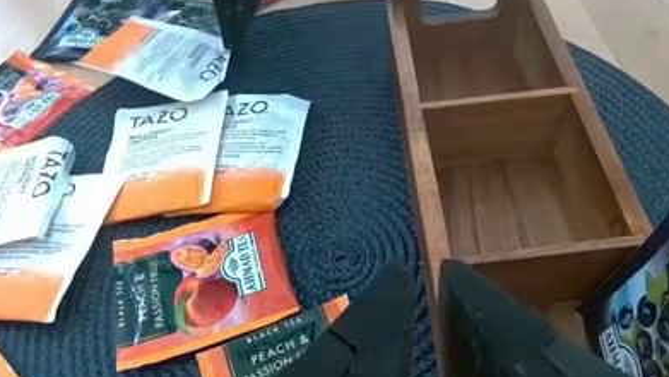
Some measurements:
Left or right: which lateral move takes the gripper toward the wooden tray at 515,117?
Options: right | left
=> right
Would 31 cm of travel straight ahead put the fingertips further forward than the wooden tray at 515,117?
Options: No | Yes
=> Yes
